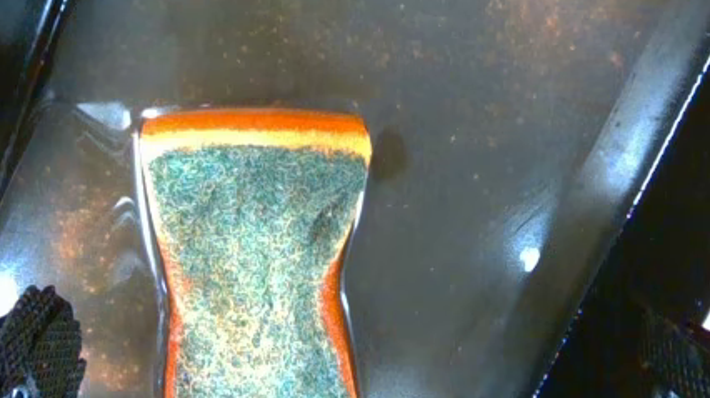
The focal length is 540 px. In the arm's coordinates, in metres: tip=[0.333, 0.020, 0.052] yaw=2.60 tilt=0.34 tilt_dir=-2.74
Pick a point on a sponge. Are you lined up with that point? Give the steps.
Sponge: pixel (252, 267)
Going straight down, the gripper lands at: (311, 247)
Offset right in the image ≈ -0.014 m
Offset up in the image ≈ -0.005 m
Image right, in the arm's axes = (cos(yaw), sin(yaw)) = (cos(2.60), sin(2.60)) = (-0.857, 0.516)
Image up, in the arm's axes = (-sin(yaw), cos(yaw)) = (-0.516, -0.857)
Move = offset right · image right + offset up · image up = -0.014 · (-0.857, 0.516) + (-0.005) · (-0.516, -0.857) = (0.015, -0.003) m
Goal = tip + move = (0.333, 0.020) + (0.015, -0.003) = (0.348, 0.017) m
Distance to move = √(0.015² + (-0.003)²) = 0.015 m
Lined up (within 0.02 m)? 0.015 < 0.02, so yes
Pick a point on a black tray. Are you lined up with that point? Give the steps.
Black tray: pixel (610, 82)
Going straight down, the gripper lands at: (311, 247)
Offset right in the image ≈ 0.094 m
Offset up in the image ≈ 0.037 m
Image right, in the arm's axes = (cos(yaw), sin(yaw)) = (cos(2.60), sin(2.60)) = (-0.857, 0.516)
Image up, in the arm's axes = (-sin(yaw), cos(yaw)) = (-0.516, -0.857)
Move = offset right · image right + offset up · image up = 0.094 · (-0.857, 0.516) + 0.037 · (-0.516, -0.857) = (-0.100, 0.017) m
Goal = tip + move = (0.333, 0.020) + (-0.100, 0.017) = (0.233, 0.037) m
Distance to move = √((-0.100)² + 0.017²) = 0.101 m
Lined up (within 0.02 m)? 0.101 ≥ 0.02, so no
